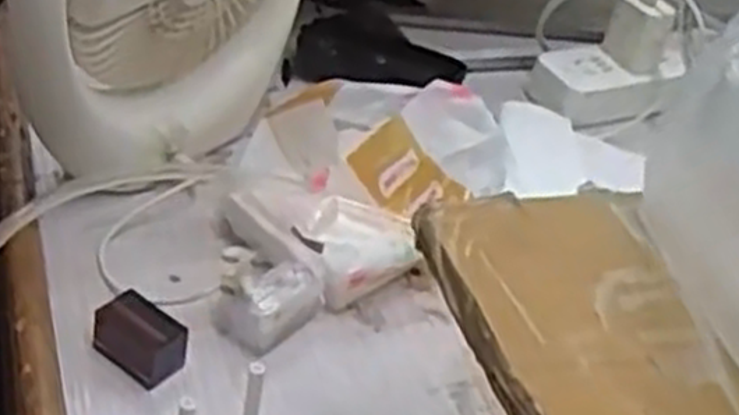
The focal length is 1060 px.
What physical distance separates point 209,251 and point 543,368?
267mm

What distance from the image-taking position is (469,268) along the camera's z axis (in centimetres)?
35.8

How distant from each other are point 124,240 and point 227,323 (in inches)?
3.49

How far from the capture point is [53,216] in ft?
1.81

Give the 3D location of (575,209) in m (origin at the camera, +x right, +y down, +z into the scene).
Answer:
(0.072, 0.000, 0.397)

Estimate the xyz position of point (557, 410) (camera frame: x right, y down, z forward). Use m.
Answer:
(0.051, 0.056, 0.312)

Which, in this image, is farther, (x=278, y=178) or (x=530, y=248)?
(x=278, y=178)

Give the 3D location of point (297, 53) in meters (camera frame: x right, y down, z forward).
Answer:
(-0.050, -0.107, 0.736)

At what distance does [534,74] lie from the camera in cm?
74.2

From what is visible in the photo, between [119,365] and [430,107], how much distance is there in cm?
21.9

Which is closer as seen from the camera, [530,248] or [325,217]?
[530,248]

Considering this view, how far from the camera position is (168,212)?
22.97 inches

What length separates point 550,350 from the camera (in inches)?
13.20

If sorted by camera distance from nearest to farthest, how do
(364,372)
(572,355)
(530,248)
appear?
(572,355) → (530,248) → (364,372)

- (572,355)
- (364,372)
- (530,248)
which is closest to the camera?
(572,355)

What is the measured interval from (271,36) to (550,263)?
0.33 m

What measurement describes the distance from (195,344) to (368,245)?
0.361 feet

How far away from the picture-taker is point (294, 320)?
52.1cm

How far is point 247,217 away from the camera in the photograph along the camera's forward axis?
55.8 cm

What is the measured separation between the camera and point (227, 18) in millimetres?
608

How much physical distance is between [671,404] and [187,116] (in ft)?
1.16

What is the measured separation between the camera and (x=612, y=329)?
1.145 ft
